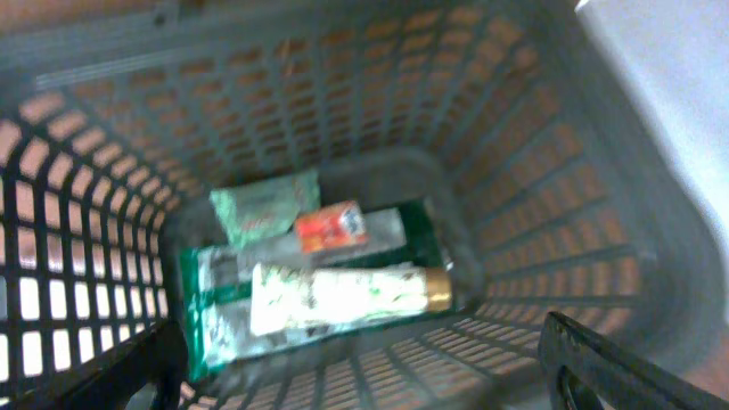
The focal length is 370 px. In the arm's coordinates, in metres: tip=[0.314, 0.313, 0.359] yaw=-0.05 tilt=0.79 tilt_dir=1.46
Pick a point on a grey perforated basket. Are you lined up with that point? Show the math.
Grey perforated basket: at (449, 101)
Where the gripper would land if it went straight down: (345, 332)
Error right in the image ~ 0.100 m
Error up in the image ~ 0.229 m
Image right, in the arm's axes = (cos(yaw), sin(yaw)) = (cos(-0.05), sin(-0.05)) = (0.999, -0.050)
Image up, in the arm's axes = (-sin(yaw), cos(yaw)) = (0.050, 0.999)
Move = error right * image right + error up * image up = 0.100 * (0.999, -0.050) + 0.229 * (0.050, 0.999) = (0.111, 0.224) m
Target = tip + move = (0.314, 0.313) + (0.111, 0.224) = (0.425, 0.537) m
Distance to move = sqrt(0.111**2 + 0.224**2) = 0.250 m
Lined up (within 0.02 m)? 0.250 >= 0.02, so no
